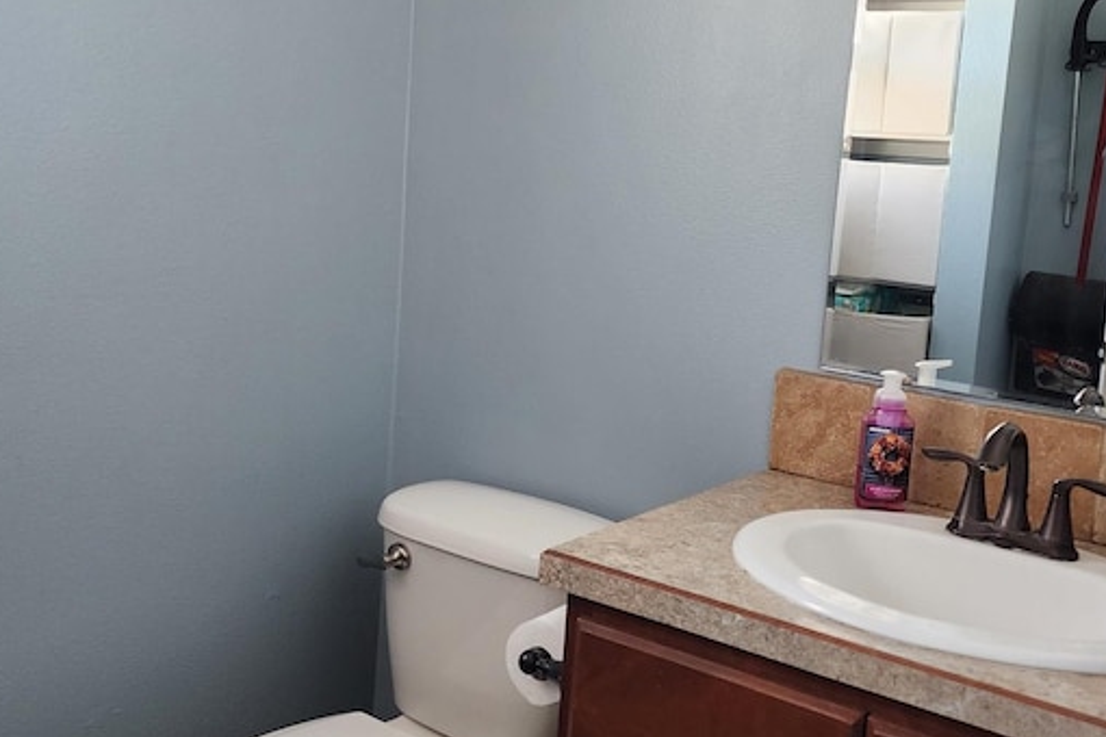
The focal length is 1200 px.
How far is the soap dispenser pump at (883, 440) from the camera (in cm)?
155.8
